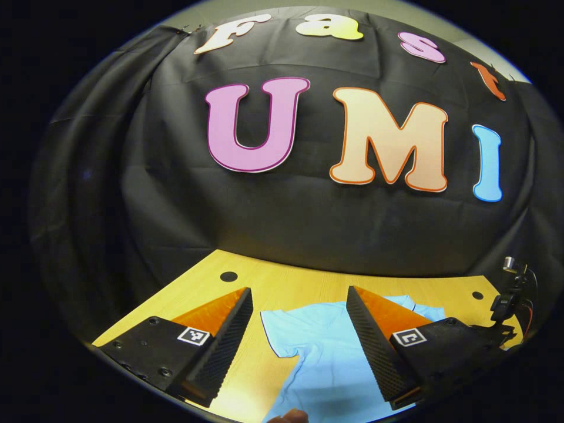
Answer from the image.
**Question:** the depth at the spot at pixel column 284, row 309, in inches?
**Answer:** Roughly 15.7 inches.

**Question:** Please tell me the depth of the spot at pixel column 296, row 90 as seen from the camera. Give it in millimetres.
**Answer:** The camera is 394 millimetres from the spot at pixel column 296, row 90.

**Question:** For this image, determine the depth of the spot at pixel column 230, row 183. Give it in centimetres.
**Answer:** That's 53.5 centimetres.

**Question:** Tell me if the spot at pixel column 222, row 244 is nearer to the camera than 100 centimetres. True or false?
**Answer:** true

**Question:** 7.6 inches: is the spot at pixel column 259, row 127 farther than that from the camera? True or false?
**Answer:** true

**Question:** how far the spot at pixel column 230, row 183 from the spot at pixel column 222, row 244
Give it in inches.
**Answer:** Approximately 10.0 inches.

